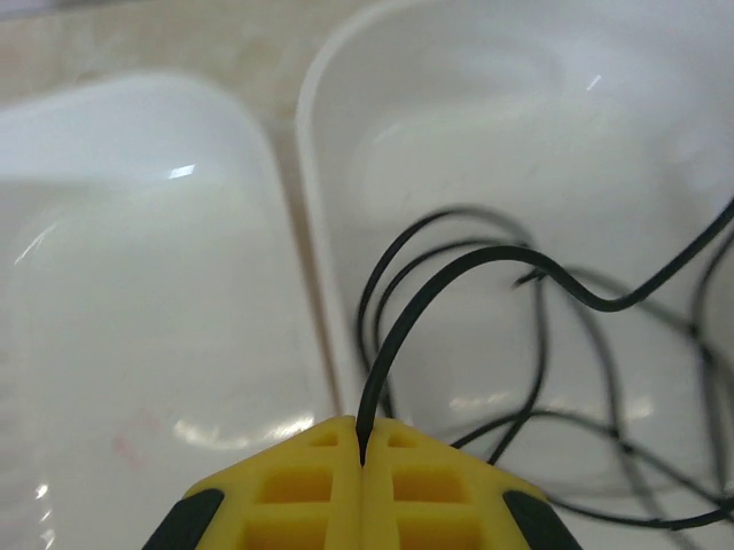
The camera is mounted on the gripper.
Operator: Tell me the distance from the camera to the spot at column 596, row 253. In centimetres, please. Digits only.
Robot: 20.0
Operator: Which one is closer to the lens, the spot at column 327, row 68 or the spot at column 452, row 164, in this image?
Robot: spot at column 327, row 68
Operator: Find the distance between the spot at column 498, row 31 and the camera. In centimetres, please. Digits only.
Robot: 17.6
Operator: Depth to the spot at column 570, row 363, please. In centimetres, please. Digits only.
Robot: 19.4
